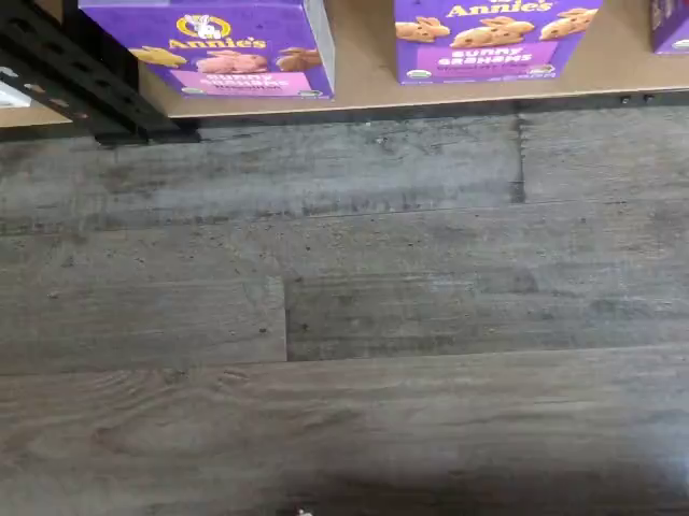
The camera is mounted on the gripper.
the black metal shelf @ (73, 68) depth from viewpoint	46.6 centimetres
